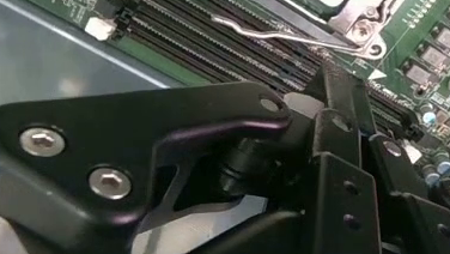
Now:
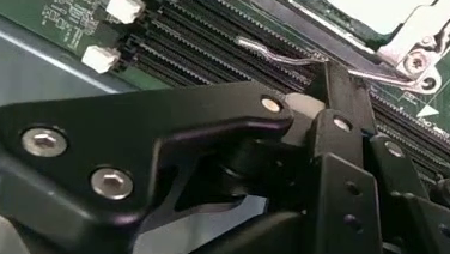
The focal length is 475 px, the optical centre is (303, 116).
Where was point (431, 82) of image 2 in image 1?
[377, 48]
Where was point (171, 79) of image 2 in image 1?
[160, 47]
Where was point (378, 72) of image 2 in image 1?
[332, 40]
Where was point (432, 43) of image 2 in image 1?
[376, 15]
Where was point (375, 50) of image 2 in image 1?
[327, 21]
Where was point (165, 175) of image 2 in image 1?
on the gripper
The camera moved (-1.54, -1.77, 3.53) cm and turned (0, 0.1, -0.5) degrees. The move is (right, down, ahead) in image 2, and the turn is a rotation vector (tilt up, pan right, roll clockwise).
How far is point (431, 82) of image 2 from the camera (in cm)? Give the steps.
In image 1: (377, 48)
Lens distortion: small
Corrected for the turn = (377, 48) rotated by (0, -0.1, 0.5) degrees = (377, 49)
Parallax in x = 377 − 431 = -54 px
Pixels from centre = 377 − 303 = 74 px
Depth = (focal length × move right − pixels from centre × move ahead) ÷ parallax = (475 × (-1.54) − 74 × 3.53) ÷ (-54) = (-731.5 − 261.22) ÷ (-54) = -992.72 ÷ (-54) = 18.4 cm
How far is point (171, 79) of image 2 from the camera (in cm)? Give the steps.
In image 1: (160, 47)
Lens distortion: small
Corrected for the turn = (160, 47) rotated by (0, -0.1, 0.5) degrees = (160, 46)
Parallax in y = 46 − 79 = -33 px
Pixels from centre = 46 − 116 = -70 px
Depth = (focal length × move down − pixels from centre × move ahead) ÷ parallax = (475 × (-1.77) − (-70) × 3.53) ÷ (-33) = (-840.75 − (-247.1)) ÷ (-33) = -593.65 ÷ (-33) = 18.0 cm
